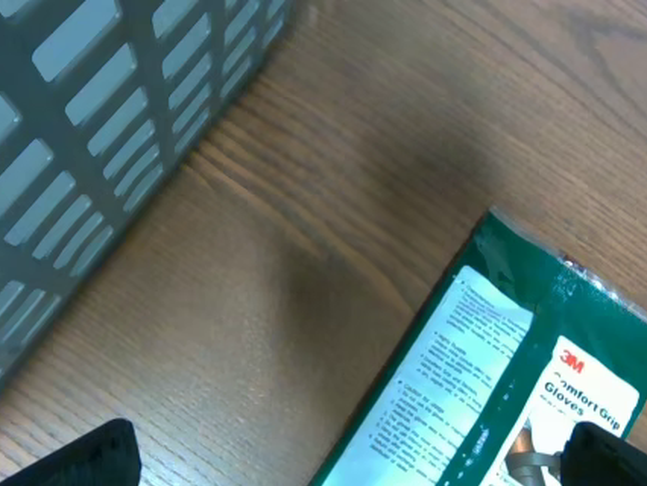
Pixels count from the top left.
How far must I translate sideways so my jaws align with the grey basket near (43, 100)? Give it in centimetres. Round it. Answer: The lateral shift required before the jaws line up with the grey basket near (43, 100) is 7 cm left.
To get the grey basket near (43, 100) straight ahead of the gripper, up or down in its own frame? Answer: In the gripper's own frame, the vertical direction toward the grey basket near (43, 100) is up.
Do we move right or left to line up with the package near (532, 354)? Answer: The side of the gripper that the package near (532, 354) is on is the right.
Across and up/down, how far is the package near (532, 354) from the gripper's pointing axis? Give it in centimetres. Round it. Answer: Aligning the claw with the package near (532, 354) in the gripper frame takes 11 cm right and 9 cm down.
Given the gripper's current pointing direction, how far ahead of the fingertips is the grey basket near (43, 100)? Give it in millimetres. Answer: Moving straight along its axis, the tool tip reaches the level of the grey basket near (43, 100) after 54 mm.
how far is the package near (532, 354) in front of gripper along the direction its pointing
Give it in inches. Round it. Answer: Counting only the direction the gripper points, the package near (532, 354) is ahead of the jaw tips by 6 in.
